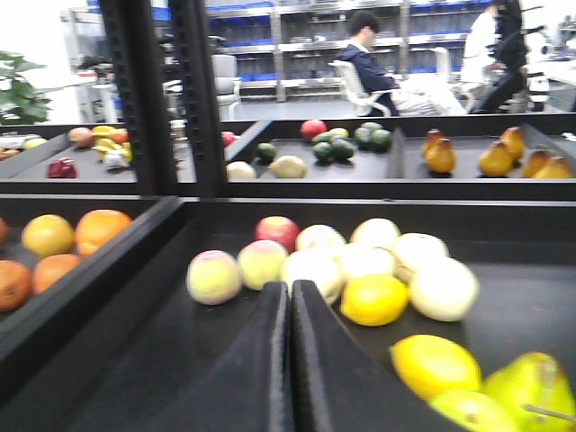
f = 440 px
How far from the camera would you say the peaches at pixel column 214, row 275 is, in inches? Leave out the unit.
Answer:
24.7
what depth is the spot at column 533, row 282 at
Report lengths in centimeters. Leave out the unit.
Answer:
65.7
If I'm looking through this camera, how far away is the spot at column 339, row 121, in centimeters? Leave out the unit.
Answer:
156.8
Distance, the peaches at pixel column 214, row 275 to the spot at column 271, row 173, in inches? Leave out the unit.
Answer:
23.1
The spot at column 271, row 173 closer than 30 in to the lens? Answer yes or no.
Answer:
No.
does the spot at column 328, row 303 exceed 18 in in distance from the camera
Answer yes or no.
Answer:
Yes.
